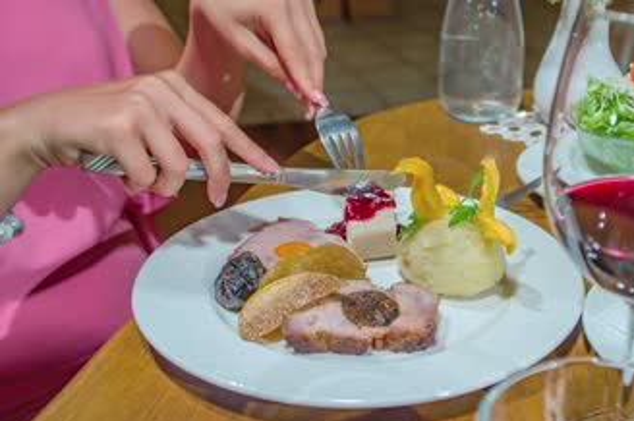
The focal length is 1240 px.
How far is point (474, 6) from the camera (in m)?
1.168
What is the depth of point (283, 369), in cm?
75.2
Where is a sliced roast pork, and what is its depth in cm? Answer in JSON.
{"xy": [366, 321], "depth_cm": 79.1}
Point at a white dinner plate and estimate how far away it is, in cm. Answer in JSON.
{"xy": [352, 377], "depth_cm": 74.5}
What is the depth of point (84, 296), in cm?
96.8
